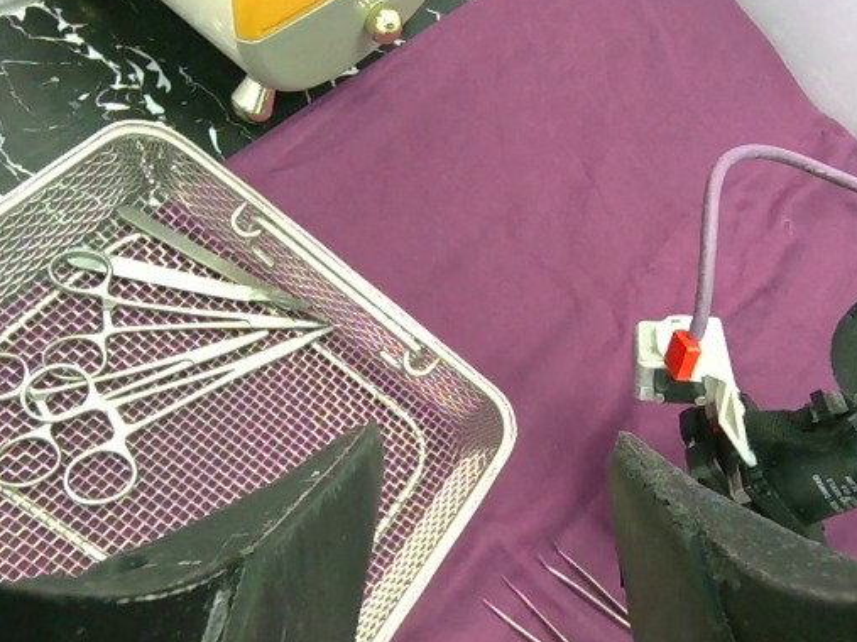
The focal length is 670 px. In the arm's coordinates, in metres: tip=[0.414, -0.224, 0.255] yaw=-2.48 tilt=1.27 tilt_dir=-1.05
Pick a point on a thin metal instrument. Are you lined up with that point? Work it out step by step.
Thin metal instrument: at (205, 257)
Going straight down, the gripper lands at: (312, 543)
Offset right in the image ≈ -0.077 m
Offset up in the image ≈ 0.152 m
Image right, in the arm's axes = (cos(yaw), sin(yaw)) = (cos(-2.48), sin(-2.48)) = (-0.789, -0.614)
Image up, in the arm's axes = (-sin(yaw), cos(yaw)) = (0.614, -0.789)
Move = offset right × image right + offset up × image up = -0.077 × (-0.789, -0.614) + 0.152 × (0.614, -0.789) = (0.154, -0.073) m
Goal = tip + move = (0.414, -0.224) + (0.154, -0.073) = (0.568, -0.297) m
Length of the move = √(0.154² + (-0.073)²) = 0.170 m
Lined up (within 0.02 m)? 0.170 ≥ 0.02, so no
